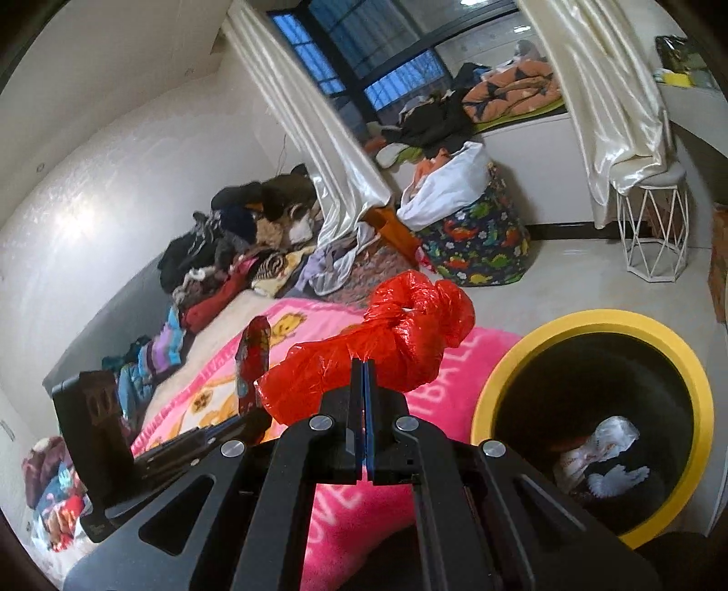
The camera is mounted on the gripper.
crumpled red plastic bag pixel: (x=391, y=346)
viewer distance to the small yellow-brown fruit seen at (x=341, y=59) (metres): not found
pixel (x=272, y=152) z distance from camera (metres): 2.35
